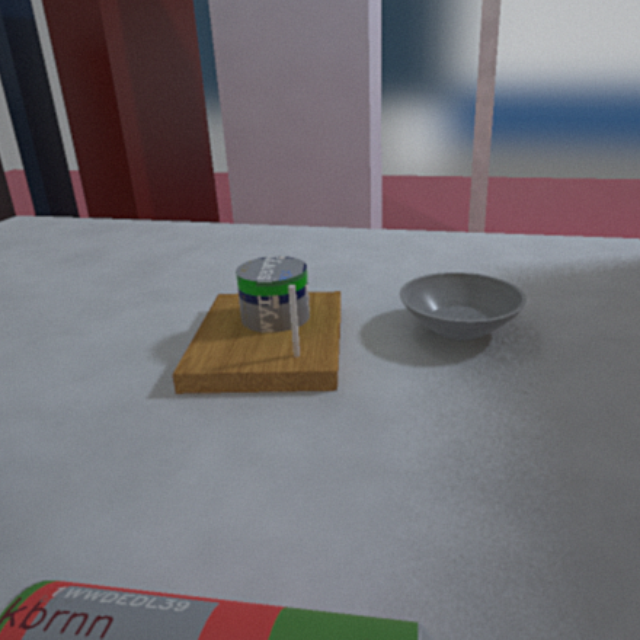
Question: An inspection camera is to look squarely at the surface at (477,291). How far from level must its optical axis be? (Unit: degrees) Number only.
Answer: 42

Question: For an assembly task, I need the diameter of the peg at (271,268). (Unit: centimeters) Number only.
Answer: 5

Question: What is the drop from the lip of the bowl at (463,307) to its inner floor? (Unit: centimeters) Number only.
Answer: 2

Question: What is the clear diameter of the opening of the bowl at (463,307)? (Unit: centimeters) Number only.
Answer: 9

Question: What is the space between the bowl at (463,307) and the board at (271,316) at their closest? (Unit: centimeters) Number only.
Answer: 5

